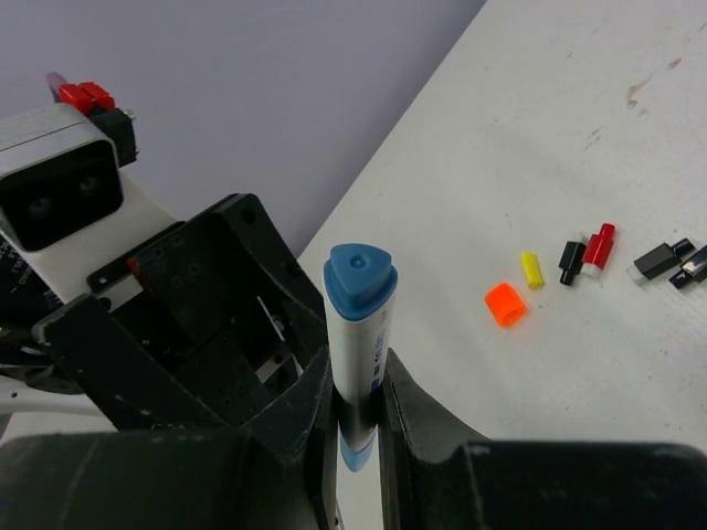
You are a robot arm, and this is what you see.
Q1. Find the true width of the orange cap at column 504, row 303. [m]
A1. It measures about 0.025m.

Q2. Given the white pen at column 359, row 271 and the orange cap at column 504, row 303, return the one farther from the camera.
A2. The more distant is the orange cap.

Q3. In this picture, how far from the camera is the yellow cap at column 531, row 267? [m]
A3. Around 0.360m.

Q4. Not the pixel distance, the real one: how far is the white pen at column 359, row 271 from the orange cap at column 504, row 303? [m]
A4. About 0.309m.

